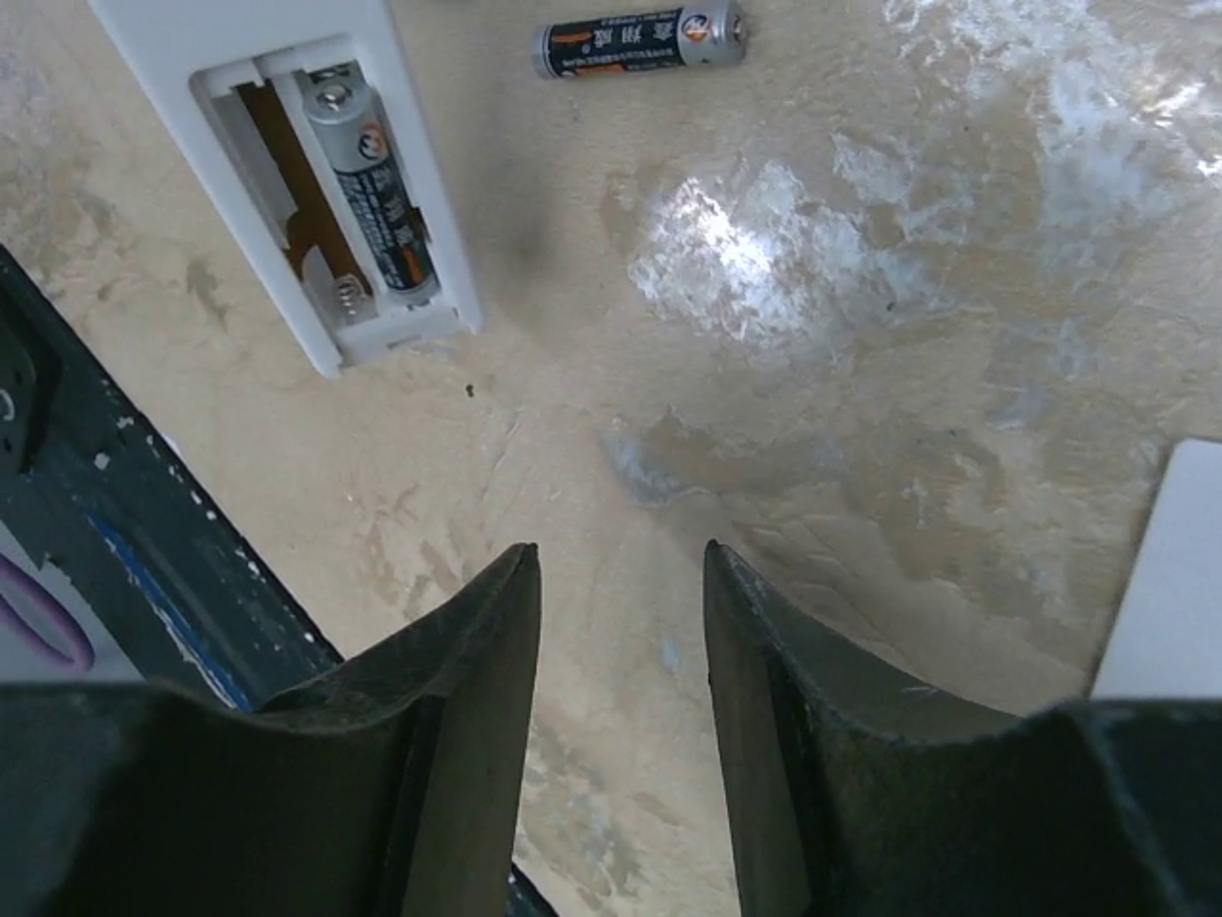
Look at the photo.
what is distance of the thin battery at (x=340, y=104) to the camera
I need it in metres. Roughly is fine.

0.11 m

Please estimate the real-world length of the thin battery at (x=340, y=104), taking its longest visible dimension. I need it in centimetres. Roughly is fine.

4 cm

